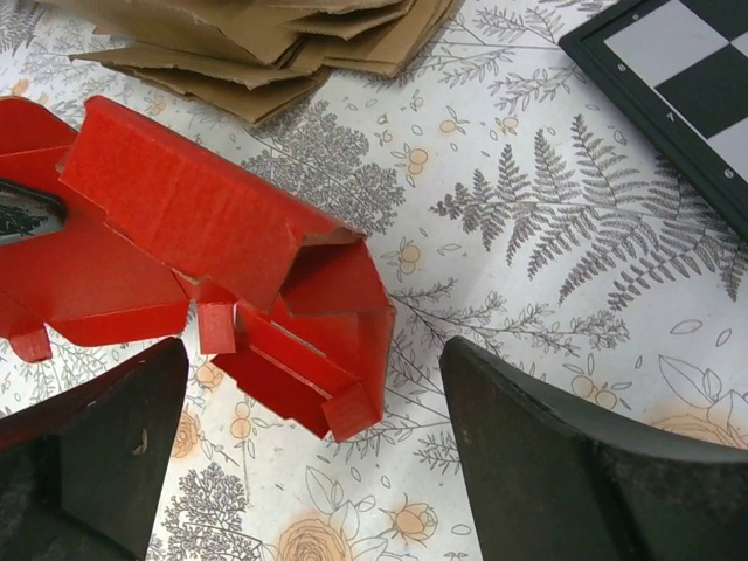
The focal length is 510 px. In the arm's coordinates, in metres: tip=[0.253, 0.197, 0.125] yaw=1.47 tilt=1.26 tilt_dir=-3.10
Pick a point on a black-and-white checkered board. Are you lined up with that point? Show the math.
Black-and-white checkered board: at (714, 52)
Going straight down, the gripper lands at: (312, 348)
Offset right in the image ≈ 0.155 m
Offset up in the image ≈ 0.142 m
Image right, in the arm's axes = (cos(yaw), sin(yaw)) = (cos(1.47), sin(1.47)) = (0.101, 0.995)
Image up, in the arm's axes = (-sin(yaw), cos(yaw)) = (-0.995, 0.101)
Move = offset right * image right + offset up * image up = 0.155 * (0.101, 0.995) + 0.142 * (-0.995, 0.101) = (-0.126, 0.169) m
New position = tip + move = (0.253, 0.197) + (-0.126, 0.169) = (0.127, 0.366) m
Length of the move = sqrt((-0.126)^2 + 0.169^2) = 0.211 m
Lined up (within 0.02 m)? 0.211 >= 0.02, so no
